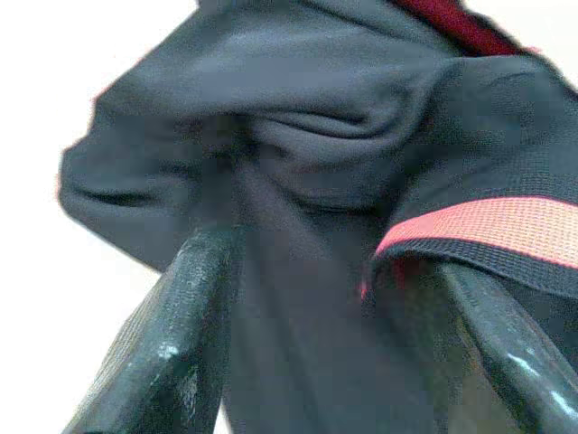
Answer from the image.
- camera distance: the point at (200, 390) less than the point at (487, 31)? Format: JSON
- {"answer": true}
- How far away from the viewer does the point at (561, 202) sit, in cm? Format: JSON
- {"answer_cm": 7.4}
- I want to know how far the point at (543, 257) is from the camera. [cm] Format: JSON
- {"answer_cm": 6.7}
- I'm wondering how far the point at (200, 390) is from the point at (561, 202). [cm] Format: JSON
- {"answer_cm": 7.9}
- In this picture, how far from the camera is the point at (211, 236), in cm? Format: JSON
- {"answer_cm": 7.8}
- Say the depth of the point at (433, 350). [cm] Format: JSON
- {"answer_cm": 7.3}
